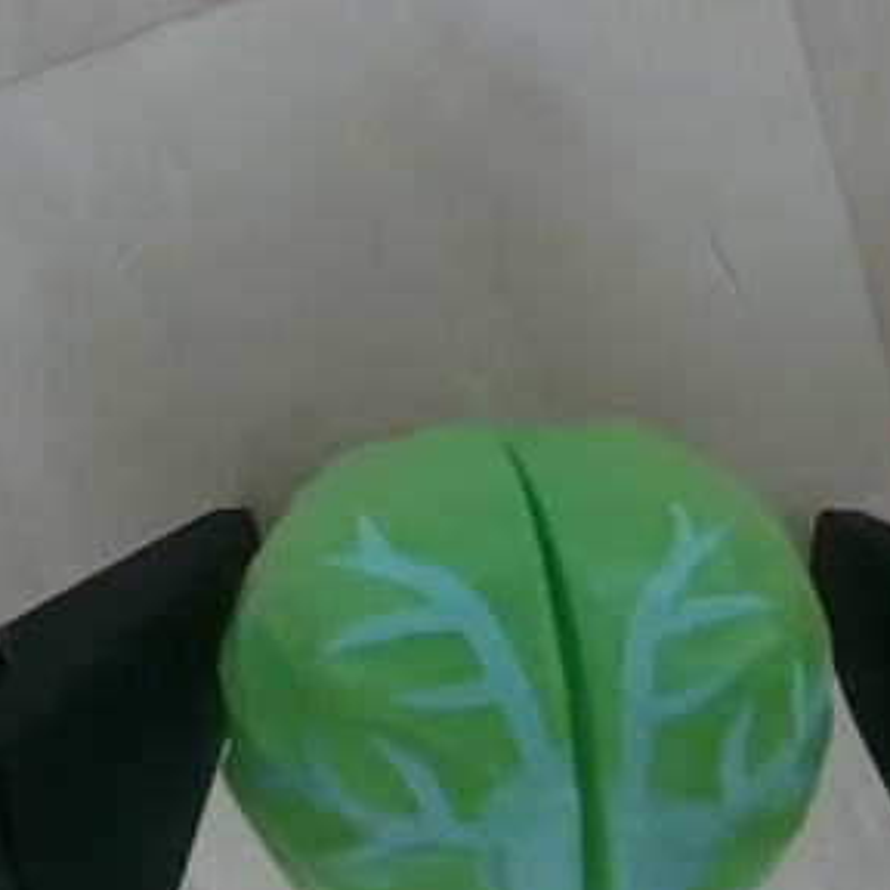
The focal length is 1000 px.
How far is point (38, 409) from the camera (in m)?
0.105
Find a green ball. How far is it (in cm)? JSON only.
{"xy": [523, 672], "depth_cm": 7.3}
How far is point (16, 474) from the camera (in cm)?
10.7
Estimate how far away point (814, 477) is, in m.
0.108
